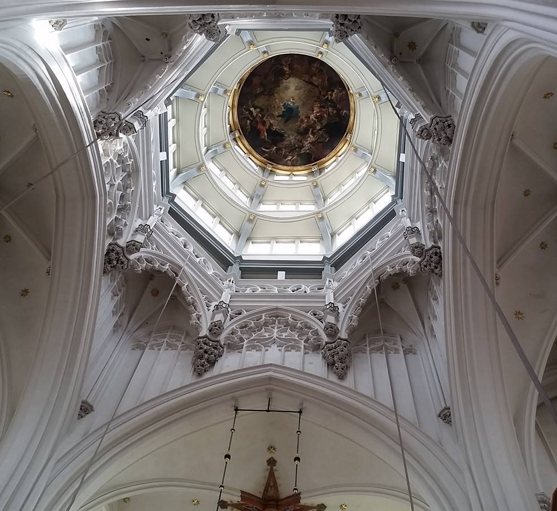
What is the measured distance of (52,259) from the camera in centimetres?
983

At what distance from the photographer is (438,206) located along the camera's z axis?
390 inches

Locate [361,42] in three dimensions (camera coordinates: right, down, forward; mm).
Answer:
(1691, -4337, 9841)

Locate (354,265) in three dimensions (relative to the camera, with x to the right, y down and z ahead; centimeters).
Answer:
(203, 27, 1290)

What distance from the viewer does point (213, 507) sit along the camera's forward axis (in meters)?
11.4

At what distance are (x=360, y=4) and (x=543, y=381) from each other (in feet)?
27.8

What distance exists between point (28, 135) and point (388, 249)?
8.33 metres

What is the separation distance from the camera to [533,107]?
8.28 meters

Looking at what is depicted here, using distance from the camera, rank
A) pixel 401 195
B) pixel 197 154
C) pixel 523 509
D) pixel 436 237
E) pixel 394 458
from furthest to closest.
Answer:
pixel 197 154
pixel 401 195
pixel 436 237
pixel 394 458
pixel 523 509

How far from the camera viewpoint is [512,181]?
9.11 meters

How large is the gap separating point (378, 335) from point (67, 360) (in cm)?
689

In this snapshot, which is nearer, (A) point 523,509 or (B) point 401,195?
(A) point 523,509

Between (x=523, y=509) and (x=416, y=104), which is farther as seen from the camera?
(x=416, y=104)

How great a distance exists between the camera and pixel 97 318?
10.4m

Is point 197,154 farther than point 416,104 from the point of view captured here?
Yes

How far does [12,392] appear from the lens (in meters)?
9.36

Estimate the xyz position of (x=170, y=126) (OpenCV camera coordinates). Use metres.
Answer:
(-3.42, -4.12, 15.50)

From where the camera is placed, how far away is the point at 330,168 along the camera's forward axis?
1936 centimetres

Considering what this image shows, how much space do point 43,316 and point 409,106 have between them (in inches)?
330

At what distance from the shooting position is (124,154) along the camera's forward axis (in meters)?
11.0

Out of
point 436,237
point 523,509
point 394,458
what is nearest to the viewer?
point 523,509

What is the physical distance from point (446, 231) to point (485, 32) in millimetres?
3721

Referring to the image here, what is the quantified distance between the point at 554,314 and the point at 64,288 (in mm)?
9799
